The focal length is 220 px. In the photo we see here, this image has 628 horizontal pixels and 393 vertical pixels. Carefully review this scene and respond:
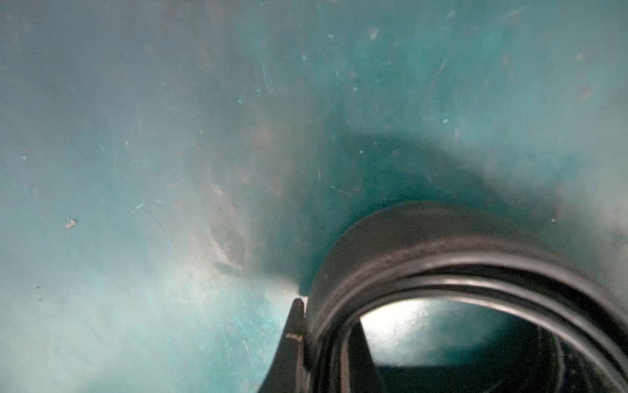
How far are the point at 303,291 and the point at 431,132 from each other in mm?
81

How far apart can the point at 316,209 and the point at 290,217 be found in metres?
0.01

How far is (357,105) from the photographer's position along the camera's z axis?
77 millimetres

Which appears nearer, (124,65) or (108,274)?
(124,65)

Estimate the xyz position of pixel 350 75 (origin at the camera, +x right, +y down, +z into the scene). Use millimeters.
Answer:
(13, -37, 75)

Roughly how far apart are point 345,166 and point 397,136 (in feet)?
0.07

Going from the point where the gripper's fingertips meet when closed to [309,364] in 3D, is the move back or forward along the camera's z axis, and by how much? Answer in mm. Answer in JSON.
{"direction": "back", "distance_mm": 23}

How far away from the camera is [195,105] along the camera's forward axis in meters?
0.09

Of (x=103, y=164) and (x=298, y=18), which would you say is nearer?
(x=298, y=18)

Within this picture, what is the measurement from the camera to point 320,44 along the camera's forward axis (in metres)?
0.07

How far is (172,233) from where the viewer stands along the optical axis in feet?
0.34

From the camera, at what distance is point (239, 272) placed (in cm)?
10.3

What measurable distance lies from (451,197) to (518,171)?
0.074 ft

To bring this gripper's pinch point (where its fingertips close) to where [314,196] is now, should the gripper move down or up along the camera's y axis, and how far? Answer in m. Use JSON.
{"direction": "up", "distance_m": 0.049}

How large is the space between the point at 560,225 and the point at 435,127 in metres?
0.06

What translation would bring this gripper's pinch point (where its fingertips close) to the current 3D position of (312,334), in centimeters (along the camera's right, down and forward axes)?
(0.0, -0.7, -2.4)

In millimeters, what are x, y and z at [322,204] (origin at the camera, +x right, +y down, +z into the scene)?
(4, 5, 89)

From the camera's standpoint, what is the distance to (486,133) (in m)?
0.07

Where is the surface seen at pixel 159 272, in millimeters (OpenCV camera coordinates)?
(-76, 38, 110)

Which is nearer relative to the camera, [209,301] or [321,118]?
[321,118]

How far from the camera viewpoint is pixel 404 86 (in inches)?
2.90

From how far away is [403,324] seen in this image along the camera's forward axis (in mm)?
99

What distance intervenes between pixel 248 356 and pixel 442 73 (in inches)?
5.81

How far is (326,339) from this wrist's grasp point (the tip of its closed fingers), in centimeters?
2.6

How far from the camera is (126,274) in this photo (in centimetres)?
11.3
